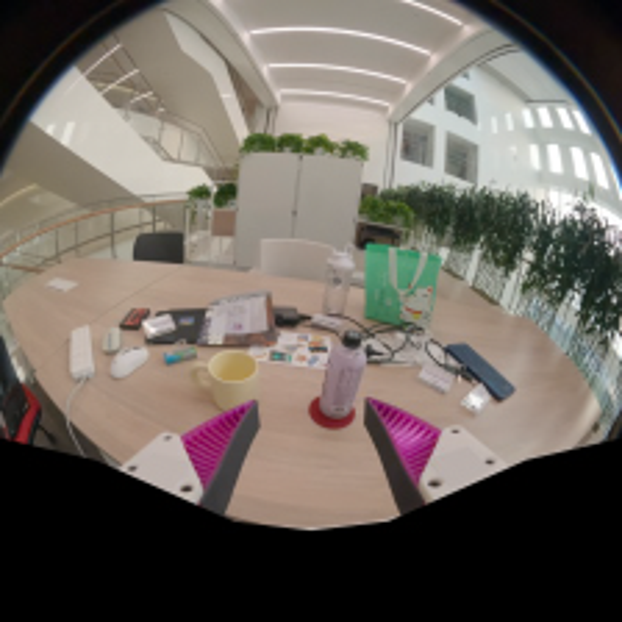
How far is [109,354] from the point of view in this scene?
0.453 m

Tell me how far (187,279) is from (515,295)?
139.27 inches

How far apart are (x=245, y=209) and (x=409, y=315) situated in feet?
8.946

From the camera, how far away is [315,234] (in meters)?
2.950

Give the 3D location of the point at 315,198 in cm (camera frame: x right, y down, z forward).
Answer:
(3.2, -136.7, 277.1)

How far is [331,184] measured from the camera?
2.689 meters

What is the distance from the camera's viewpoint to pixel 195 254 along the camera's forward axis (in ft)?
11.476

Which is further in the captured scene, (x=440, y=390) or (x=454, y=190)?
(x=454, y=190)

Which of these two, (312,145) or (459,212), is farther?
(459,212)

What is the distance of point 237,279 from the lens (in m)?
1.069

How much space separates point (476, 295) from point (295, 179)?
8.980 ft

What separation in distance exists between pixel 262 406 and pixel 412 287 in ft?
1.920

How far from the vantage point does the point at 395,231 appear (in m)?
3.064

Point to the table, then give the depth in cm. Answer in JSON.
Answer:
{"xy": [167, 417], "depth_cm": 35.3}

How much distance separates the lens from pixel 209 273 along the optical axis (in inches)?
43.54

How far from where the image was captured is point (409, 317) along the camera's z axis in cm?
77.7

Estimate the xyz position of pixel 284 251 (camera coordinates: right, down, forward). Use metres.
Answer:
(-0.142, -0.297, 1.208)

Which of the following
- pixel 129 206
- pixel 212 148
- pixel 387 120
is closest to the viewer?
pixel 129 206
